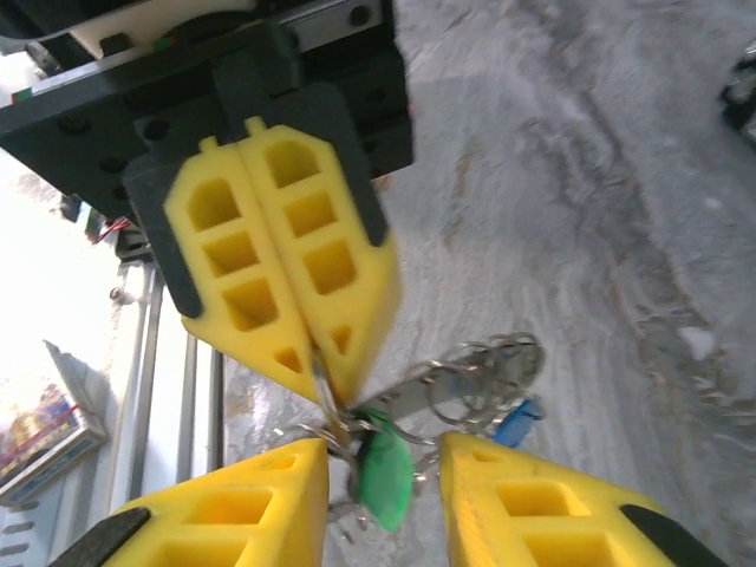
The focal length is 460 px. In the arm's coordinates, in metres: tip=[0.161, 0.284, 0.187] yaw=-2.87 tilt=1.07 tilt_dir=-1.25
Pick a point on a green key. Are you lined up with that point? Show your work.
Green key: pixel (385, 478)
Going straight down, the gripper lands at: (388, 469)
Offset right in the picture ≈ -0.001 m
Offset up in the picture ≈ -0.002 m
Picture right, in the arm's axes = (cos(yaw), sin(yaw)) = (cos(-2.87), sin(-2.87)) = (-0.963, -0.268)
Picture up, in the arm's axes = (-sin(yaw), cos(yaw)) = (0.268, -0.963)
Move = offset right × picture right + offset up × picture up = -0.001 × (-0.963, -0.268) + (-0.002) × (0.268, -0.963) = (0.000, 0.002) m
Goal = tip + move = (0.161, 0.284) + (0.000, 0.002) = (0.161, 0.286) m
Length of the move = √(0.000² + 0.002²) = 0.002 m
Lined up (within 0.02 m)? 0.002 < 0.02, so yes
